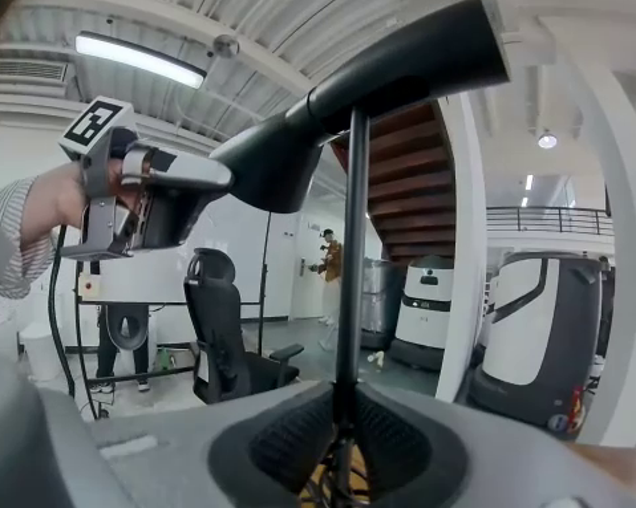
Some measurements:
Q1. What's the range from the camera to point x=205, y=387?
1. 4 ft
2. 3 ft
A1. 2

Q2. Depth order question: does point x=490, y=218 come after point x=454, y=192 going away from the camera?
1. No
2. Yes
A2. 2

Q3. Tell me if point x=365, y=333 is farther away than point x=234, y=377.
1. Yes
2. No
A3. 1

